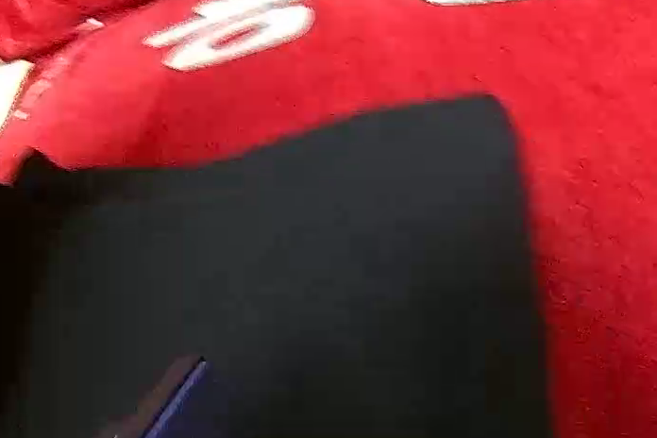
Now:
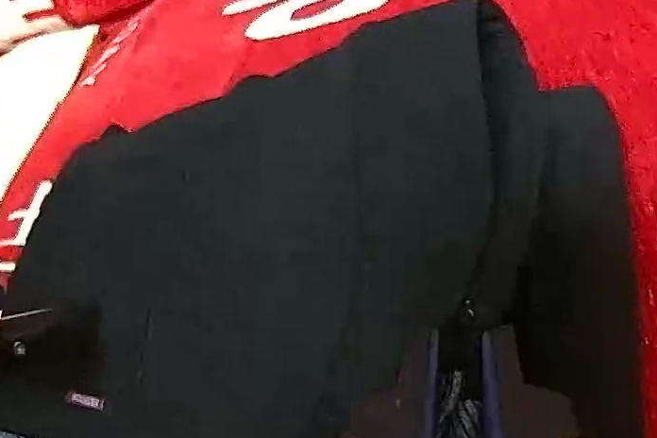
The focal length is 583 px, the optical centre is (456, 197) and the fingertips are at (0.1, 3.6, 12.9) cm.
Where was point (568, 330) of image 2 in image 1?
[469, 338]
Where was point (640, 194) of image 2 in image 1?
[545, 203]
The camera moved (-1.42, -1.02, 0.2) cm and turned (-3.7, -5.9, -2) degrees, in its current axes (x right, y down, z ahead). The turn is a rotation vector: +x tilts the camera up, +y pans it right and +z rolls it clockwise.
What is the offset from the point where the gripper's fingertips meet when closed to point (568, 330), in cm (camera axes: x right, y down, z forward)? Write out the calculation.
Match in image 1: (469, 338)
Lens distortion: too large to triangulate
Depth by eye ~ 16.6 cm
Right of the camera ~ 3.3 cm
Down from the camera ~ 3.9 cm
Offset = (right, down, depth) - fingertips = (3.3, 3.9, 16.6) - (0.1, 3.6, 12.9) = (3.2, 0.3, 3.7) cm
Between the fingers? no
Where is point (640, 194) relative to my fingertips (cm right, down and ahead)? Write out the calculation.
Match in image 1: (545, 203)
Lens distortion: too large to triangulate
Depth by eye ~ 22.9 cm
Right of the camera ~ 7.5 cm
Down from the camera ~ -0.1 cm
Offset = (right, down, depth) - fingertips = (7.5, -0.1, 22.9) - (0.1, 3.6, 12.9) = (7.4, -3.7, 10.0) cm
Between the fingers? no
